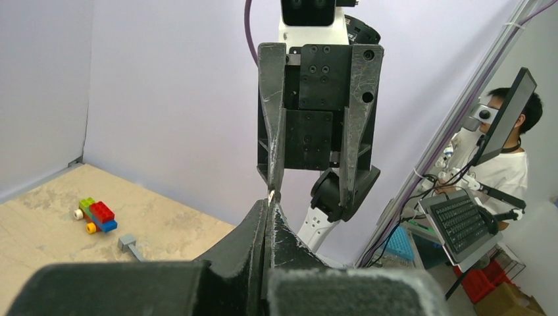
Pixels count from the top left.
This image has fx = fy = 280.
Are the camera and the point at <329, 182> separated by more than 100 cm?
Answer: No.
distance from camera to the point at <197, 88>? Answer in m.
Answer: Maybe 0.837 m.
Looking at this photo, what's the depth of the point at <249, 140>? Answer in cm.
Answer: It's 87.1 cm away.
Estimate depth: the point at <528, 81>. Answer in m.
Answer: Roughly 0.584 m from the viewpoint.
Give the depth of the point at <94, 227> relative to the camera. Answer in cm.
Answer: Depth: 73.7 cm.
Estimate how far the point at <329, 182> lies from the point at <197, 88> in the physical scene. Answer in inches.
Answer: My estimate is 19.8 in.
